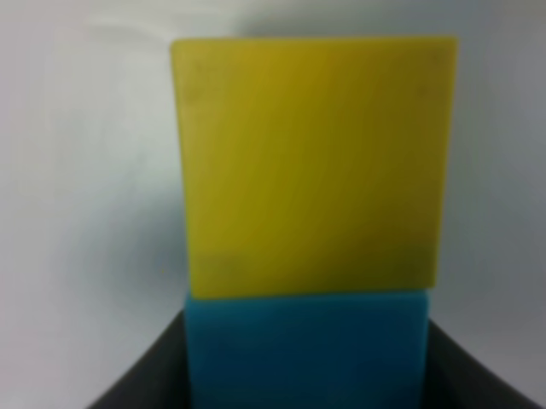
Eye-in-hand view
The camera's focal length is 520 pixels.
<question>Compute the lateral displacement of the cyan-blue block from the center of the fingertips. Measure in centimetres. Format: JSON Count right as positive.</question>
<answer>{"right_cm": 0.3}</answer>
